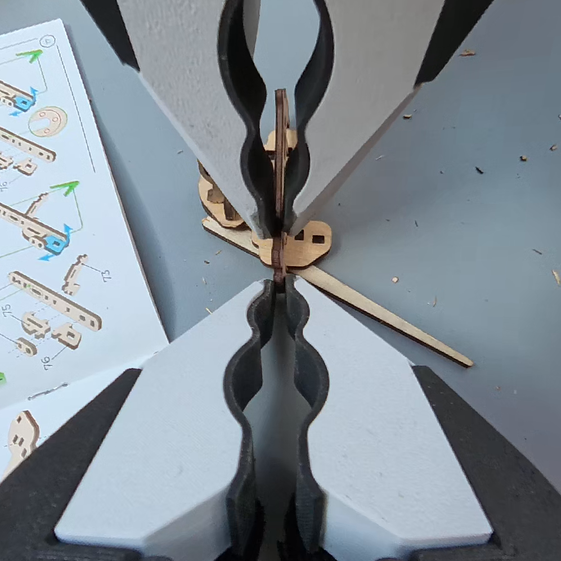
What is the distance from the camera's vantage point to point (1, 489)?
68 millimetres

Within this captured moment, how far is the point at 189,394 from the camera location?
0.087 meters

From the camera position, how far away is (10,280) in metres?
0.155

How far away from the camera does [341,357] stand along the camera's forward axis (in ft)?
0.319

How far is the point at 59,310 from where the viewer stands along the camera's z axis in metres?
0.150

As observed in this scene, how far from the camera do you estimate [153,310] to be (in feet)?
0.499

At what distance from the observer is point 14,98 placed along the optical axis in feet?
0.622

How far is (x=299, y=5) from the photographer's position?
8.29 inches
